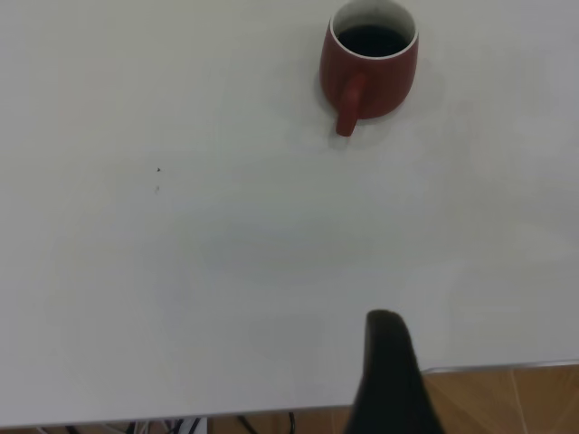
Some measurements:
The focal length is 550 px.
Operator: red cup visible? (Y/N)
Robot: Y.
Operator: For the log: distance between pixel (483, 360) and pixel (190, 354) in centimeters?
Robot: 24.4
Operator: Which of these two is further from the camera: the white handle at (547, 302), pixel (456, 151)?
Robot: Not in frame.
Operator: What distance is pixel (557, 358) from the camera at in centimeters?
Robot: 45.8
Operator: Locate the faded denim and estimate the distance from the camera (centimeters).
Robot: Not visible.
Operator: Where in the image do you see the wooden floor, and how far from the camera (in centimeters)?
Robot: (507, 402), 148.8 centimetres
